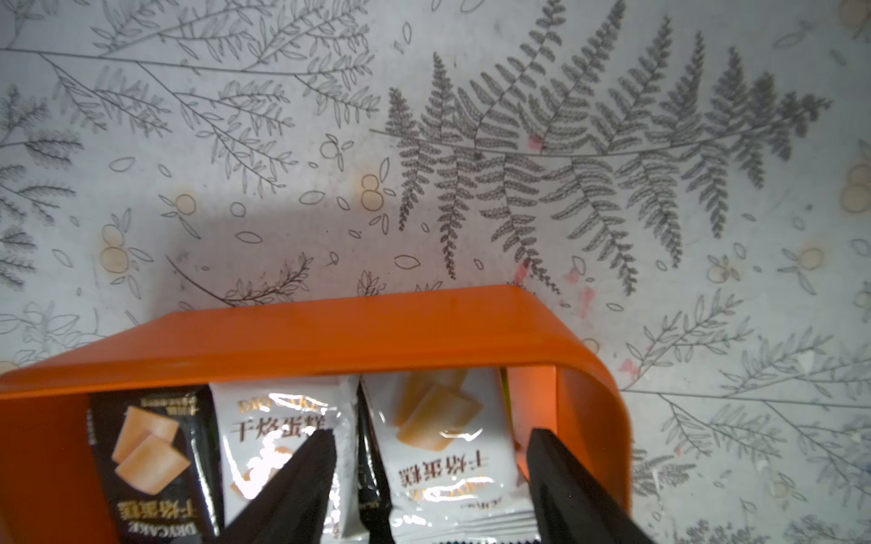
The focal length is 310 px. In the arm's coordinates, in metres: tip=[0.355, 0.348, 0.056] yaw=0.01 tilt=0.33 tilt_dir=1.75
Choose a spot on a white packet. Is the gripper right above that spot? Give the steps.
White packet: pixel (442, 447)
Where the gripper would land: (434, 426)
Offset right in the image ≈ 0.003 m
Offset up in the image ≈ -0.007 m
Image right, in the arm's axes = (cos(yaw), sin(yaw)) = (cos(0.01), sin(0.01)) = (1.000, 0.010)
Image up, in the arm's axes = (-sin(yaw), cos(yaw)) = (-0.010, 1.000)
Move = offset right * image right + offset up * image up = 0.003 * (1.000, 0.010) + (-0.007) * (-0.010, 1.000) = (0.003, -0.007) m
Target = tip + move = (0.355, 0.348) + (0.003, -0.007) = (0.358, 0.341) m
Distance to move = sqrt(0.003^2 + (-0.007)^2) = 0.008 m
Lined up (within 0.02 m)? 0.008 < 0.02, so yes
